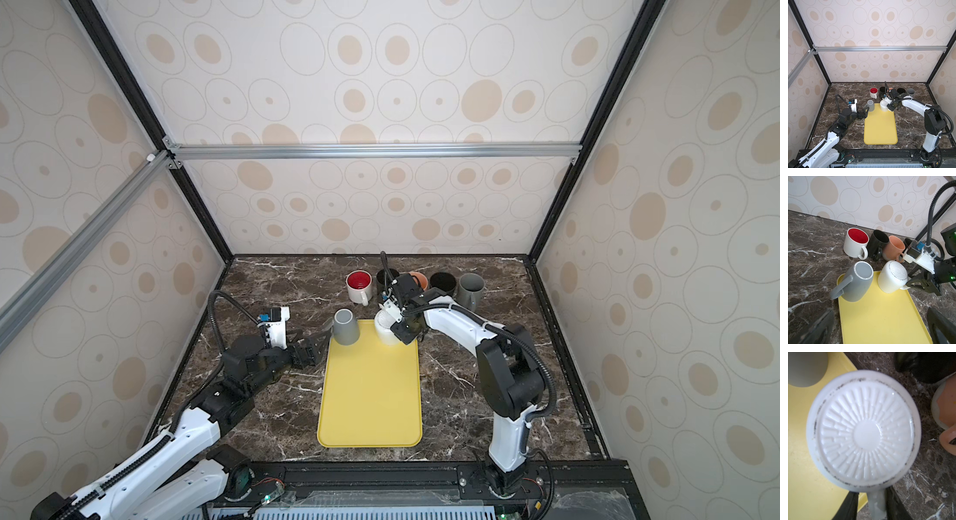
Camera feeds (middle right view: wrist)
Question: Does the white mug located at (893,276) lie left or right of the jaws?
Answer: Right

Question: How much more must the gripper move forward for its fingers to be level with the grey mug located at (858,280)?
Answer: 4.6 in

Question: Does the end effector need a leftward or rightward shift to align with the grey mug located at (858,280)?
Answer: Left

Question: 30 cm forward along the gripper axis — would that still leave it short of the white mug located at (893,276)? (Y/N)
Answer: N

